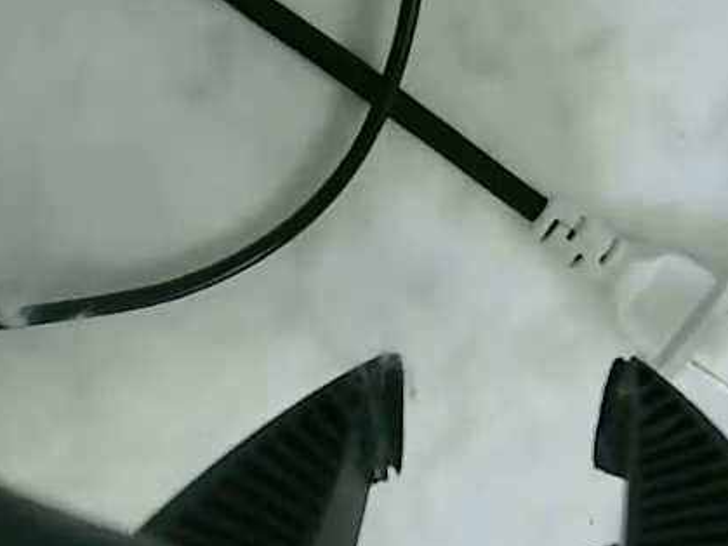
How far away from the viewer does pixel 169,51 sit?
5.4 inches
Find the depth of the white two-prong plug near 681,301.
5.9 inches
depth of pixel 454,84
5.4 inches
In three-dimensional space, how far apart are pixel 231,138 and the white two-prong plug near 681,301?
3.6 inches
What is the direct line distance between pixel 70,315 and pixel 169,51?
2.0 inches
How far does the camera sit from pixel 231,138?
5.5 inches
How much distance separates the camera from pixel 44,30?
5.3 inches
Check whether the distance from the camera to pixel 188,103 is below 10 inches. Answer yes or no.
Yes
